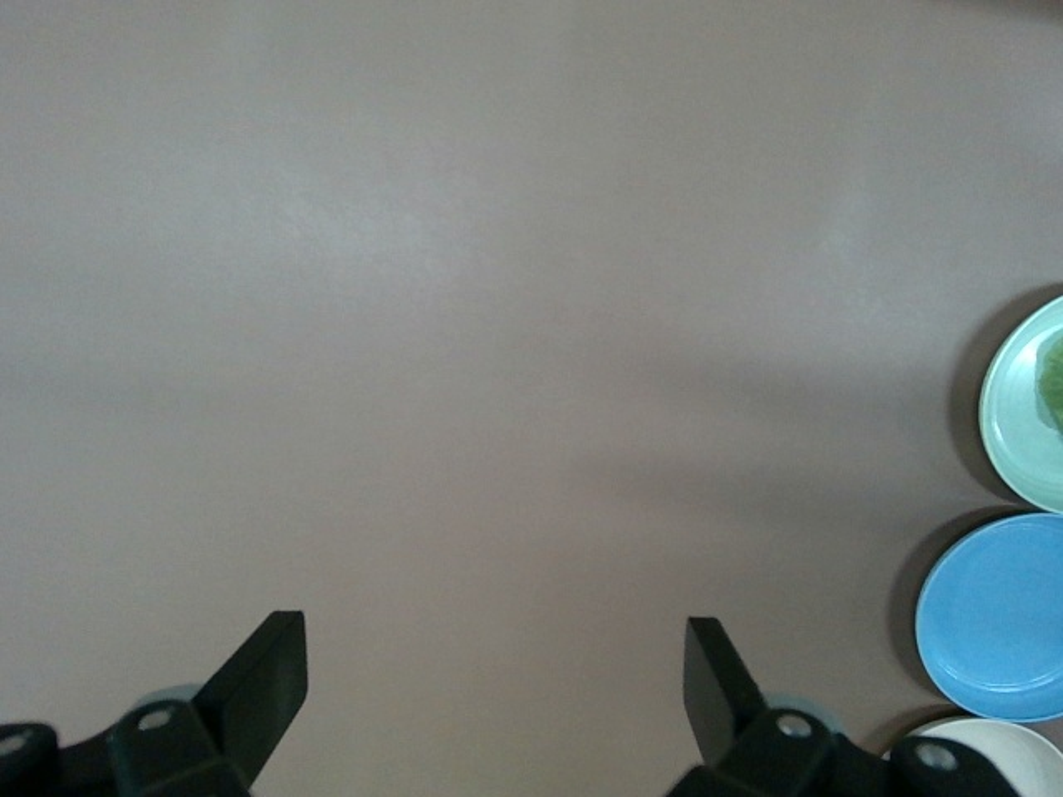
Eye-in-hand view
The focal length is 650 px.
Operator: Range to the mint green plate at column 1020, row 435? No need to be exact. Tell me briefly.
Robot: Somewhere near 21 inches.
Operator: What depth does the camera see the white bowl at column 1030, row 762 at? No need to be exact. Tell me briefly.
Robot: Its depth is about 23 inches.
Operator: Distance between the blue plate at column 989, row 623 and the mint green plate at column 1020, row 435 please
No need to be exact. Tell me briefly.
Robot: 7 inches
